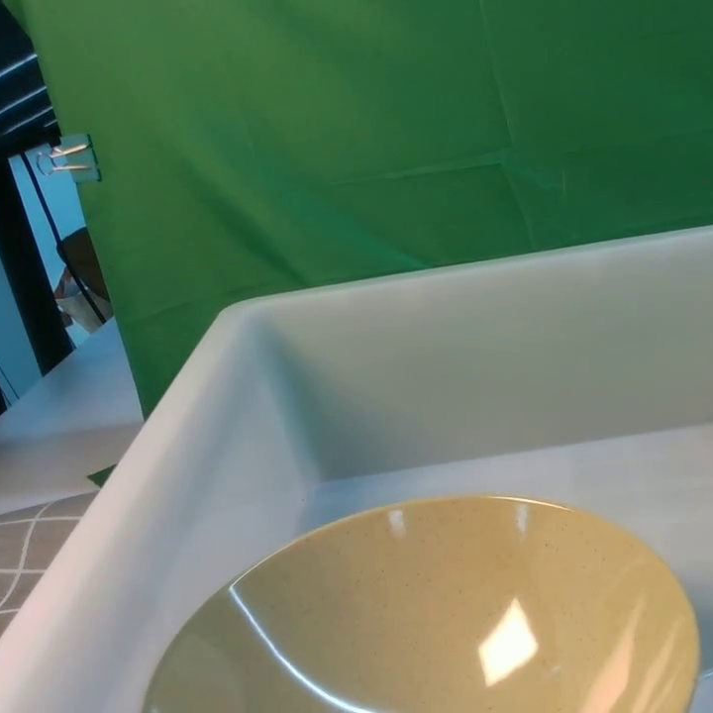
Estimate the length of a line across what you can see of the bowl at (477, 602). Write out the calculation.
True size ≈ 21.7 cm
Opposite edges: (204, 604), (689, 604)
Size in the image = 689 - 204 = 485 px
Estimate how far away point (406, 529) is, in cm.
46.7
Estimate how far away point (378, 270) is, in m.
0.70
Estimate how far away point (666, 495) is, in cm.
61.0
